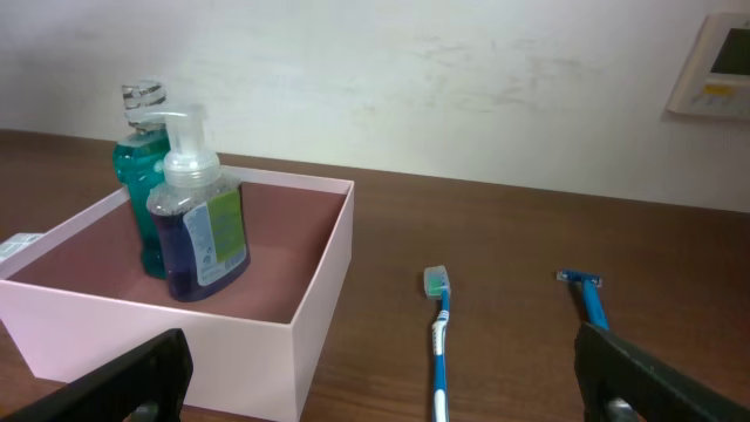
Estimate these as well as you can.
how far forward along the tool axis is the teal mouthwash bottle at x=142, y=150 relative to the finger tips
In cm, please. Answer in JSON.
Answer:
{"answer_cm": 22.1}
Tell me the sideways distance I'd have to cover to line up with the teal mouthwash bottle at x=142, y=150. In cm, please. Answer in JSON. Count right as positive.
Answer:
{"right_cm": -18.5}
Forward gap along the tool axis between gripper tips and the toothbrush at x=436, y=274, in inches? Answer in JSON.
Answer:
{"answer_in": 9.5}
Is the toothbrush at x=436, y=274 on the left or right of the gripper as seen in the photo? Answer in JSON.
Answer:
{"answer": "right"}
